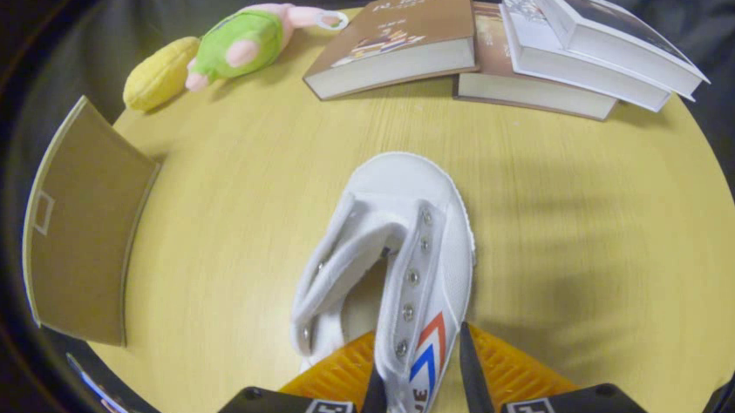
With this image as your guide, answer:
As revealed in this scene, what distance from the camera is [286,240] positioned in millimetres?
225

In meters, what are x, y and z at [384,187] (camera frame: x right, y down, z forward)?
(0.010, -0.013, 0.174)

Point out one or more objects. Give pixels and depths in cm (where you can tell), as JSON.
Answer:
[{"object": "white shoe", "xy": [393, 245]}, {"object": "yellow table", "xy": [594, 245], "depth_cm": 16.3}]

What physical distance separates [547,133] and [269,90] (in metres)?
0.33

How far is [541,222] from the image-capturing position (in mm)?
183

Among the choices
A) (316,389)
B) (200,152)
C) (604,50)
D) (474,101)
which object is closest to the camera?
(316,389)

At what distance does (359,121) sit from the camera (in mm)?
268

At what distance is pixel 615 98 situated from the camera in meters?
0.18

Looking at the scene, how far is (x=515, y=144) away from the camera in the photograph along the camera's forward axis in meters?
0.22

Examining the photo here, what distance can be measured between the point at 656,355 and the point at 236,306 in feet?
1.15

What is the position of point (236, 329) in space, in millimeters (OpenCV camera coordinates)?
(-115, 111, 199)

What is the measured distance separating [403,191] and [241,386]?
0.22 m

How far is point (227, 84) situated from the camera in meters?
0.37

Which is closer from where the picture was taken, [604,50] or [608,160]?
[604,50]

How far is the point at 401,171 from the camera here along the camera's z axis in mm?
176

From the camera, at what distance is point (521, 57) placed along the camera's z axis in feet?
0.61

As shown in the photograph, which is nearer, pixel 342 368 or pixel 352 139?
pixel 342 368

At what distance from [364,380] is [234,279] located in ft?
0.55
